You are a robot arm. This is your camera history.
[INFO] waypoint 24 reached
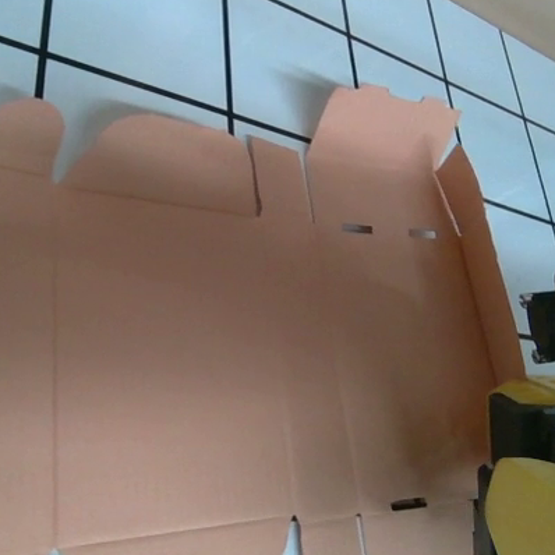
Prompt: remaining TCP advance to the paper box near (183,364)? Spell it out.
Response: Thirteen centimetres.

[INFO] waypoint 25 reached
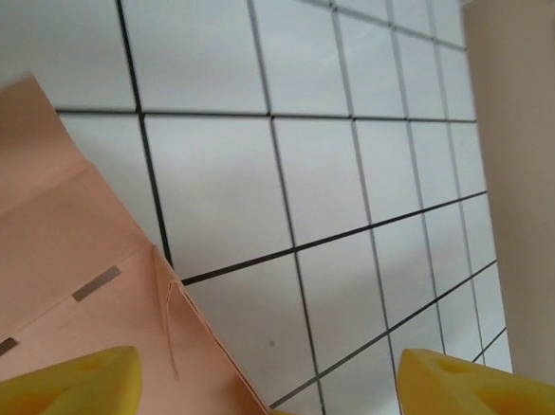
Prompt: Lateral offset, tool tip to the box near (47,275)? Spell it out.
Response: Left nine centimetres.

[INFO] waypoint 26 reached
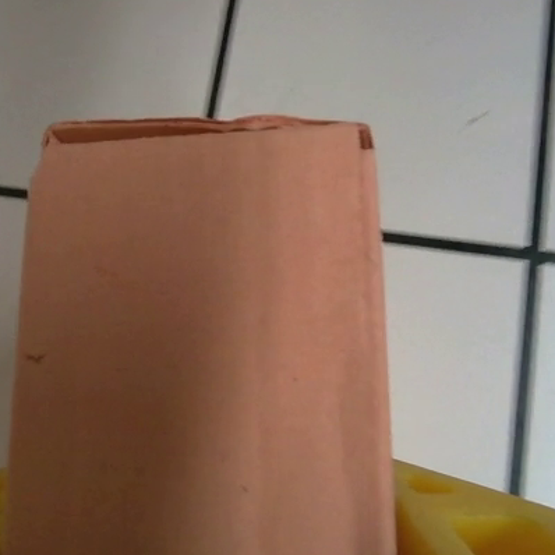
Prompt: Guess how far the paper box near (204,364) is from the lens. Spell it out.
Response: Six centimetres.

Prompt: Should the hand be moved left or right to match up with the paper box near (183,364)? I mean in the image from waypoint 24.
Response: Left.

